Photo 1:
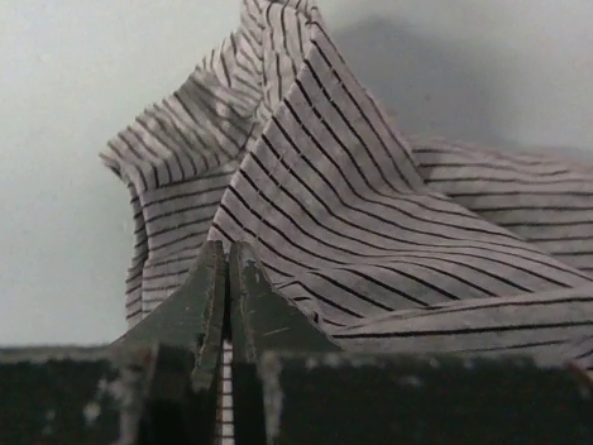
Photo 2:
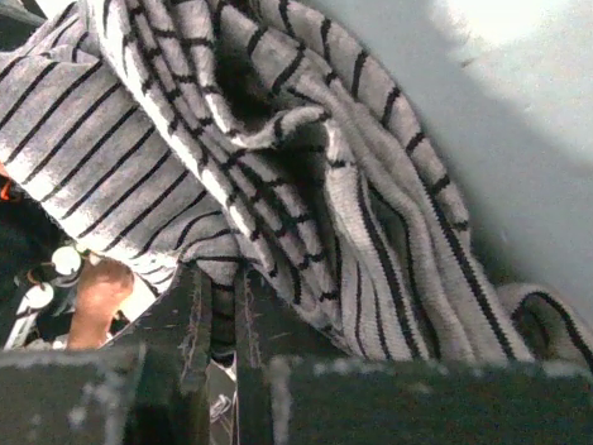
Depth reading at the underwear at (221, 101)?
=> 7.5 cm
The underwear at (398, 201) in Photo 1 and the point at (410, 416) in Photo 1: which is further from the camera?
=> the underwear at (398, 201) in Photo 1
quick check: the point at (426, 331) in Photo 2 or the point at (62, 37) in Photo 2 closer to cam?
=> the point at (426, 331) in Photo 2
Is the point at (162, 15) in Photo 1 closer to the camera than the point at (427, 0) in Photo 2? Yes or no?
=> no
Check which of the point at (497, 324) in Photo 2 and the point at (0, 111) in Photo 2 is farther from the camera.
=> the point at (0, 111) in Photo 2
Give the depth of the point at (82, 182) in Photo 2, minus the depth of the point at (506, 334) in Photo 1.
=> -11.2 cm
